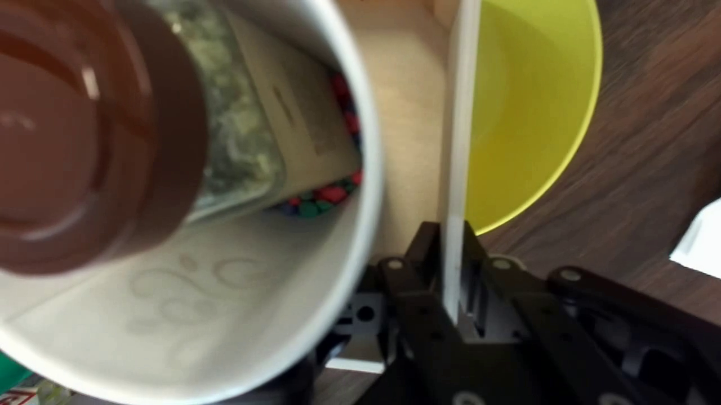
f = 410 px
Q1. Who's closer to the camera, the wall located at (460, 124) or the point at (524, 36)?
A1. The wall located at (460, 124)

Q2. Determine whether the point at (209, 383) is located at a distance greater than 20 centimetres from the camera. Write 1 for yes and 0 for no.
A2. 0

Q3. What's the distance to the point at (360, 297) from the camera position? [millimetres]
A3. 112 millimetres

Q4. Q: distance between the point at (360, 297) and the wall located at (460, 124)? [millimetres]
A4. 62 millimetres

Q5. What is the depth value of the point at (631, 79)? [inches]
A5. 9.9 inches

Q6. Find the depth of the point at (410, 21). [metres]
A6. 0.198 metres

